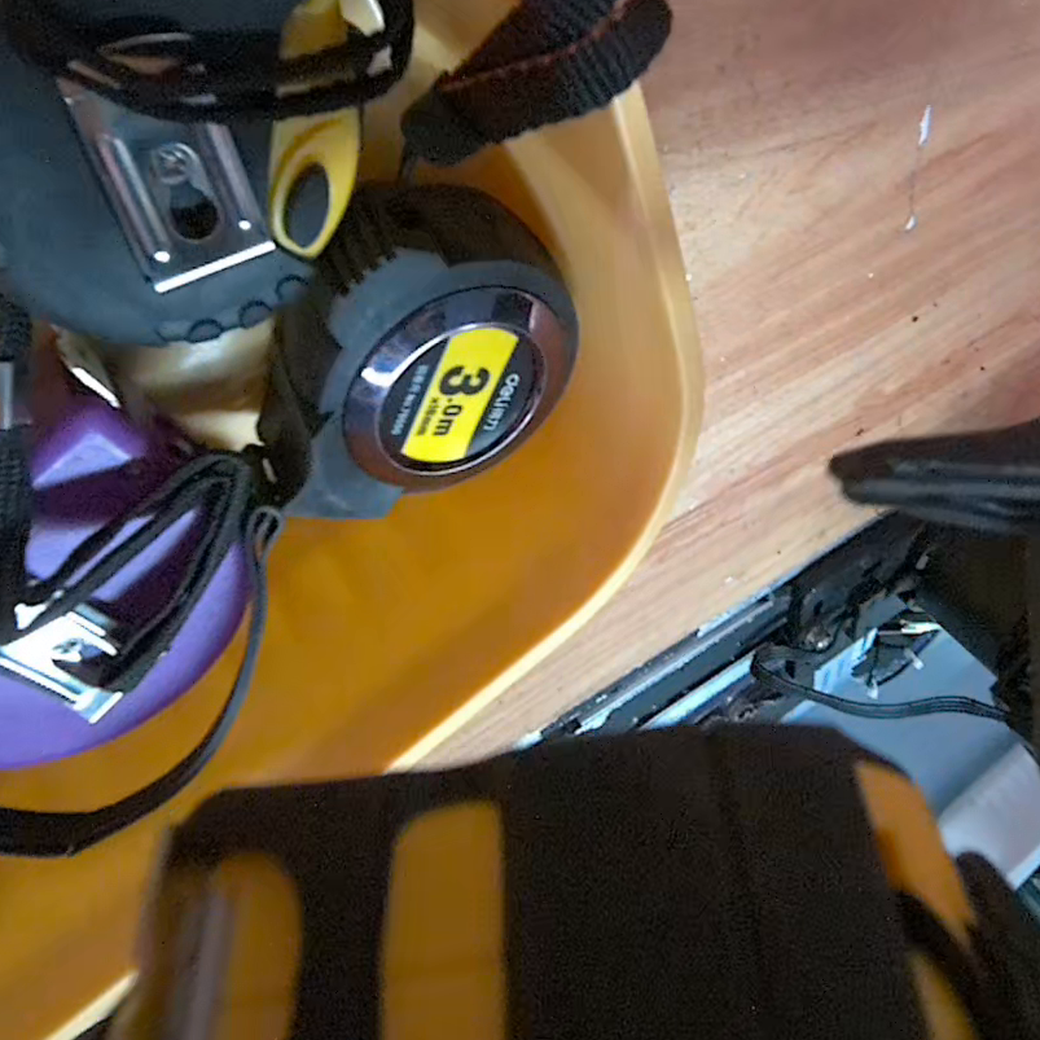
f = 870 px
A gripper closing on the tape measure at <426, 347> needs an opening of about two inches.
The black strap at <582, 34> appears at a camera distance of five inches.
